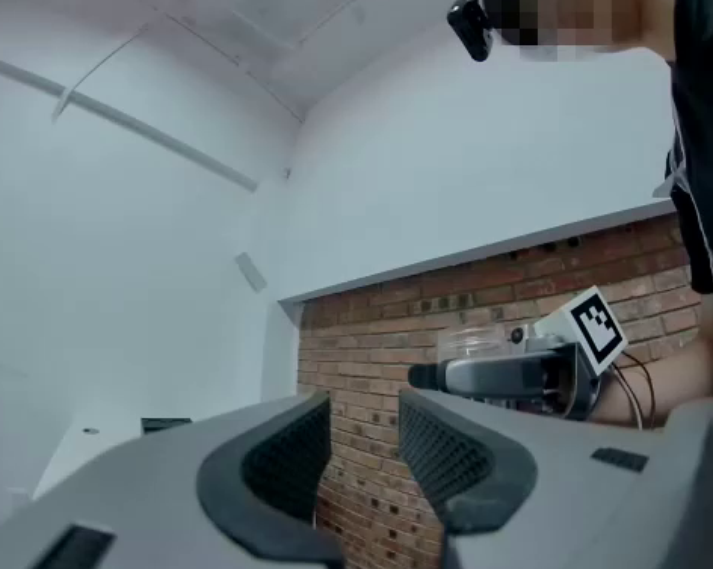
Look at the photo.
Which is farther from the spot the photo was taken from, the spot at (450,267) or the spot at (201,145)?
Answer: spot at (201,145)
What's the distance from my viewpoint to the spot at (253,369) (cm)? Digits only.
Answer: 106.5
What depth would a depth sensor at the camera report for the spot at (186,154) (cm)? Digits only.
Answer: 100.6
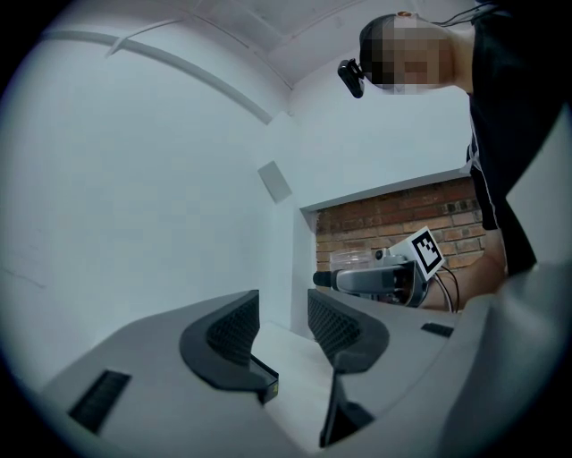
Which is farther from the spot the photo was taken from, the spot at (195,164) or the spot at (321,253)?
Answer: spot at (321,253)
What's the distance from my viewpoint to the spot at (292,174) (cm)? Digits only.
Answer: 75.5
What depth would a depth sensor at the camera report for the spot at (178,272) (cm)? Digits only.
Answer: 42.2
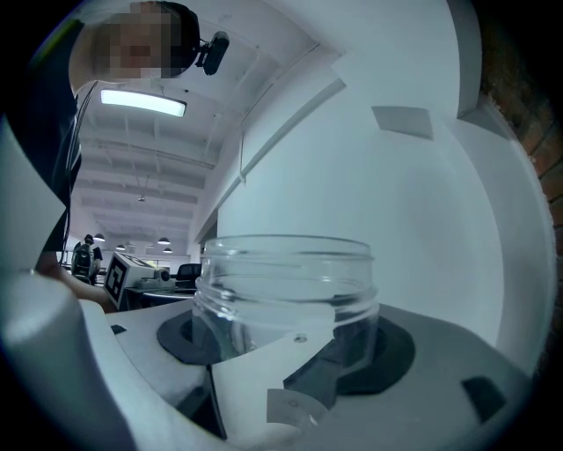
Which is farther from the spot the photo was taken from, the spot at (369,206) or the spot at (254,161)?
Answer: spot at (254,161)
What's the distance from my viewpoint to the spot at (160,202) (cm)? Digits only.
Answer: 398.0
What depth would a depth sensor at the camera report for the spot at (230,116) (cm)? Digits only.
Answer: 160.1
